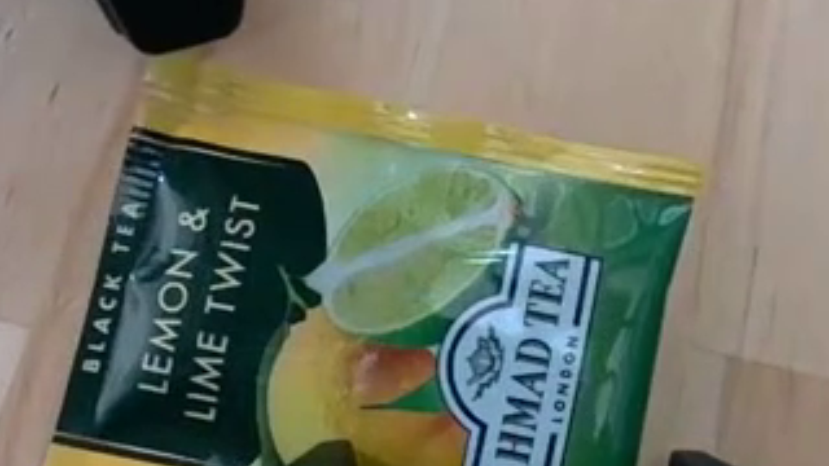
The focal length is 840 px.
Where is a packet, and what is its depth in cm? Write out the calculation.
Pixel: (384, 275)
Edge pixels: (90, 293), (643, 409)
Span in the image = sqrt((643 - 90)^2 + (409 - 293)^2) = 565 px
Real span: about 7.2 cm
Depth = focal length * real span / span in the image = 840 * 7.2 / 565 = 10.7 cm
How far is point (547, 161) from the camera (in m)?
0.111
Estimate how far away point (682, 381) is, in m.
0.108
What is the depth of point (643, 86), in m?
0.117
